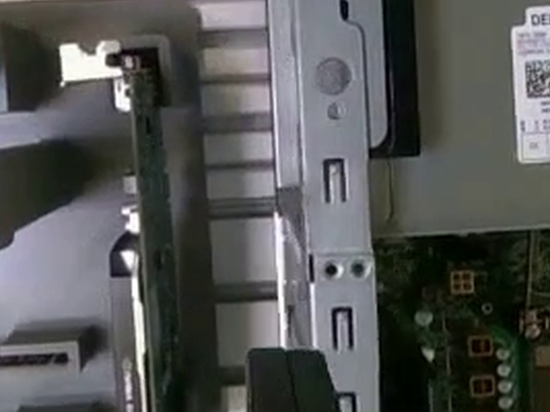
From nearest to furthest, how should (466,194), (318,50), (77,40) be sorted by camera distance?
(318,50) < (466,194) < (77,40)

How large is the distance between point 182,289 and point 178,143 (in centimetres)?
6.7

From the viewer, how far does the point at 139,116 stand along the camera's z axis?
30.0 cm

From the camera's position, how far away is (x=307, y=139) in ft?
0.681

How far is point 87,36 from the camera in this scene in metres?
0.364

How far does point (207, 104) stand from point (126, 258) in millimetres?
99

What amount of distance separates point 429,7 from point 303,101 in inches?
1.83

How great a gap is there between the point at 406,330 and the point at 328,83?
194mm

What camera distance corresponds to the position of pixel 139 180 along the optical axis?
29.5 centimetres

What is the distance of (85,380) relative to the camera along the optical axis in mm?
380

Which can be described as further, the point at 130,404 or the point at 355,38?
the point at 130,404

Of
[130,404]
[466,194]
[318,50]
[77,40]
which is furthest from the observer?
[77,40]

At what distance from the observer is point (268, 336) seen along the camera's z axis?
389 millimetres

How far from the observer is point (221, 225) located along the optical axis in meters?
0.382

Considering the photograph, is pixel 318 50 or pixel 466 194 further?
pixel 466 194

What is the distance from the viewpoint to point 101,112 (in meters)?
0.366

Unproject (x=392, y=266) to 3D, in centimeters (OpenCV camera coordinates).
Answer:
(5.2, 2.7, 37.3)

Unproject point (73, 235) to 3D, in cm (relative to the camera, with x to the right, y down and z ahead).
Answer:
(-9.3, 1.3, 37.2)

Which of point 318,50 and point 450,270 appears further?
point 450,270

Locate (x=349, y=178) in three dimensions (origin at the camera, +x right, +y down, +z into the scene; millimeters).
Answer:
(19, -7, 209)

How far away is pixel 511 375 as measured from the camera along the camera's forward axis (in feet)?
1.249

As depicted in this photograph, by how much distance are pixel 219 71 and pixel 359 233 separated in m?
0.183

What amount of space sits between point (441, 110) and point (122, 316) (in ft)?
0.484
